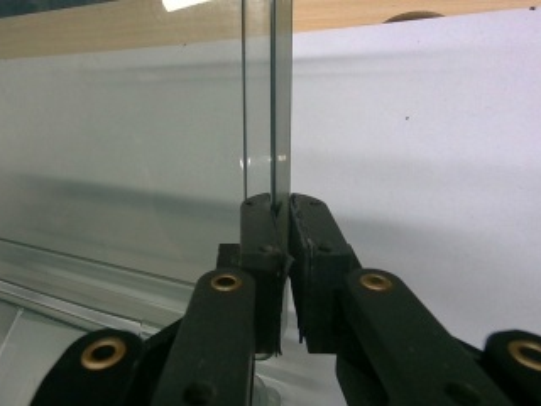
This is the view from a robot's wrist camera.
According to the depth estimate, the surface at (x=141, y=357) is 2.2 in from the camera.
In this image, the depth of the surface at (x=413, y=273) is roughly 5.7 in.
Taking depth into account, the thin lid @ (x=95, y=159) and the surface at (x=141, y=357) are 6.5 in apart.
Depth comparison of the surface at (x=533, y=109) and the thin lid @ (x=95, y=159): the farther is the thin lid @ (x=95, y=159).
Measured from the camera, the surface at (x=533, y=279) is 5.2 in away.
